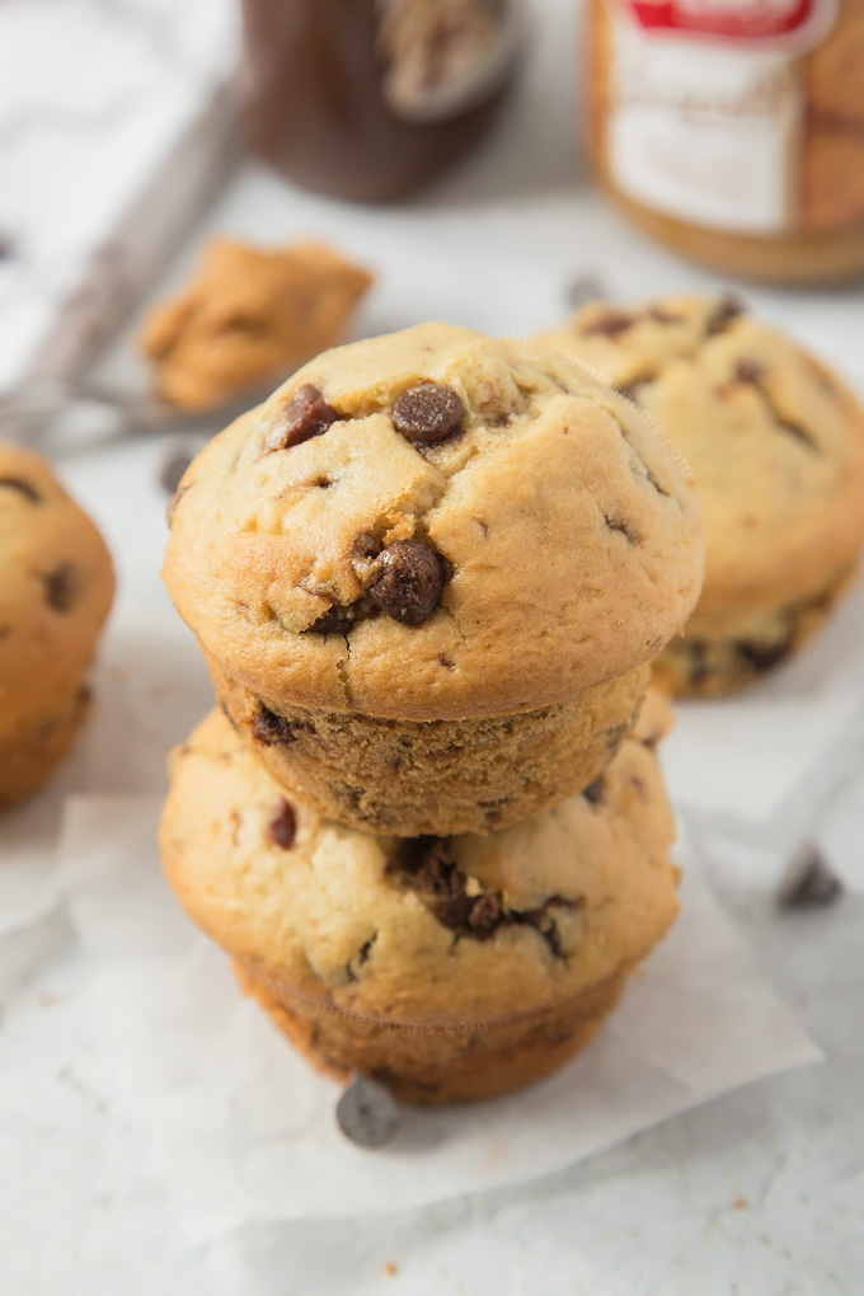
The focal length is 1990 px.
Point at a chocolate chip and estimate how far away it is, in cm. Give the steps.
Location: (408, 582)
Opposite edges: (404, 625), (411, 540)
Size in the image = √((411 − 404)² + (625 − 540)²) = 85 px
Real size ≈ 1.1 cm
Distance from the camera = focal length × real size ÷ size in the image = 1990 × 1.1 ÷ 85 = 25.8 cm
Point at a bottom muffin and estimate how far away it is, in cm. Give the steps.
Location: (423, 918)
Opposite edges: (172, 883), (653, 945)
Size in the image = √((653 − 172)² + (945 − 883)²) = 485 px
Real size ≈ 7.6 cm
Distance from the camera = focal length × real size ÷ size in the image = 1990 × 7.6 ÷ 485 = 31.2 cm
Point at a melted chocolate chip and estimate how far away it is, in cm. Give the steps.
Location: (463, 905)
Opposite edges: (394, 858), (562, 951)
Size in the image = √((562 − 394)² + (951 − 858)²) = 192 px
Real size ≈ 2.9 cm
Distance from the camera = focal length × real size ÷ size in the image = 1990 × 2.9 ÷ 192 = 30.1 cm
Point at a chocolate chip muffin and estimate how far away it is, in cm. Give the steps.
Location: (433, 577)
Opposite edges: (196, 632), (696, 515)
Size in the image = √((696 − 196)² + (632 − 515)²) = 514 px
Real size ≈ 7.0 cm
Distance from the camera = focal length × real size ÷ size in the image = 1990 × 7.0 ÷ 514 = 27.1 cm
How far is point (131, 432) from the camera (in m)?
0.452
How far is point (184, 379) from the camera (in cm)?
44.9
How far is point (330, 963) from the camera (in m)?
0.305
